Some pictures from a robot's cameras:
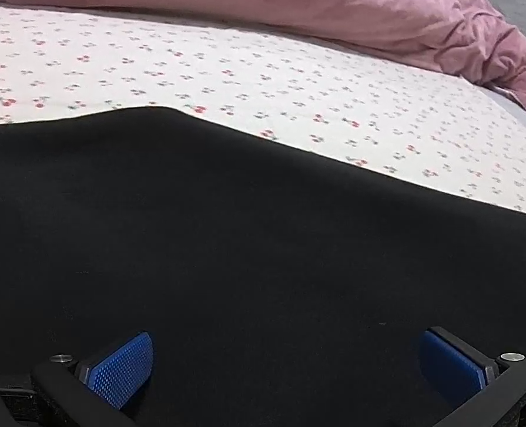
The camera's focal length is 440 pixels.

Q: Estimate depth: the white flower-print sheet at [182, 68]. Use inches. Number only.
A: 16.3
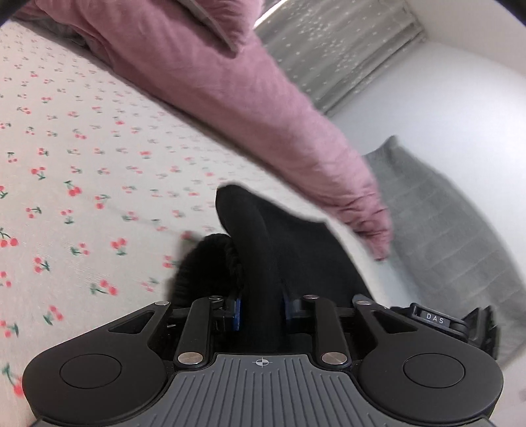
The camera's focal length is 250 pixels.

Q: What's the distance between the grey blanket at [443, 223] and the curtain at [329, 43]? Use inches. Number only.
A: 71.8
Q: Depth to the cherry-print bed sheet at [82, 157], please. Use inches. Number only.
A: 6.6
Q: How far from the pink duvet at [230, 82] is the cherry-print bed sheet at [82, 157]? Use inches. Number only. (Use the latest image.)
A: 12.7
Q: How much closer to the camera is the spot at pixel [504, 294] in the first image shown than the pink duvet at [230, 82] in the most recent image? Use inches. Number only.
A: 6.5
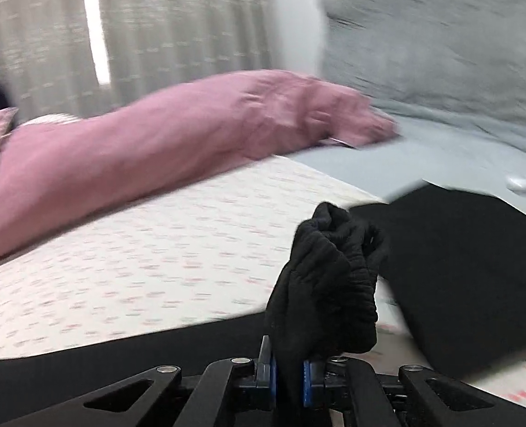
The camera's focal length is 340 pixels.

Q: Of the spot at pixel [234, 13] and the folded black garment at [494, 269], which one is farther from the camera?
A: spot at pixel [234, 13]
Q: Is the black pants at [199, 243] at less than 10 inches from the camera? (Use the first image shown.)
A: yes
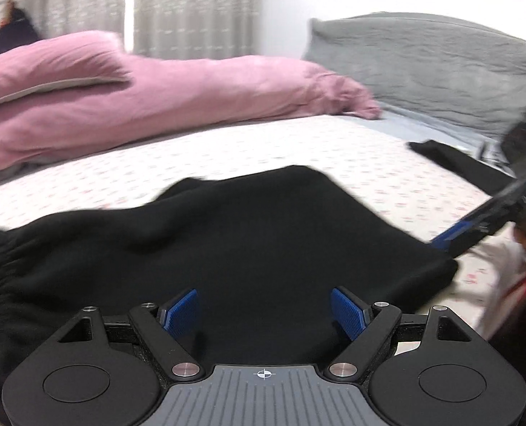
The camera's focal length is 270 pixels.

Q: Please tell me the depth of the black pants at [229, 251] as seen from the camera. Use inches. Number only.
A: 8.6
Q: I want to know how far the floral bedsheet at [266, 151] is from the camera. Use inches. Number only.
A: 20.1
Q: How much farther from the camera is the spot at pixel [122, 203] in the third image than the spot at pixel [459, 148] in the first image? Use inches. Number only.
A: 9.1
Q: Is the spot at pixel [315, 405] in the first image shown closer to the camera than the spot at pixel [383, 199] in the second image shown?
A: yes
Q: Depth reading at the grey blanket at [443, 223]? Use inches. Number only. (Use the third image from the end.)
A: 42.7
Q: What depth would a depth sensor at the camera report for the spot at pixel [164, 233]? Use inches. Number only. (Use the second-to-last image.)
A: 20.0
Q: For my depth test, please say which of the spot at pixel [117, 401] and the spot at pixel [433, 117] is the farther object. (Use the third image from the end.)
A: spot at pixel [433, 117]
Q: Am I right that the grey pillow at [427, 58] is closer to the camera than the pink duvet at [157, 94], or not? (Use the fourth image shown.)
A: no
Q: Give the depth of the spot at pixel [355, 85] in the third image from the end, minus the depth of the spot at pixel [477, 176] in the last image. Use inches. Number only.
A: 61.9
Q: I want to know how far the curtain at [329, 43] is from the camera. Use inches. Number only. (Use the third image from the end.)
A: 68.0
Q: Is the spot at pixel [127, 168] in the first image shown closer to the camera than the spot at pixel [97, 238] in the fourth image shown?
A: no
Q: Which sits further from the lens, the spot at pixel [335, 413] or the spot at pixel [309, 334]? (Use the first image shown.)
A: spot at pixel [309, 334]
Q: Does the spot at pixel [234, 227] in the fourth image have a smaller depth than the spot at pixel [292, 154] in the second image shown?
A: yes
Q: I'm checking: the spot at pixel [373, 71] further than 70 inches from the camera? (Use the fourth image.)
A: no
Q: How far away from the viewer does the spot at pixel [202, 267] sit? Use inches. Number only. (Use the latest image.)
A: 8.0
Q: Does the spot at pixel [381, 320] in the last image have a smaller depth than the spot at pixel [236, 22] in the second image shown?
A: yes
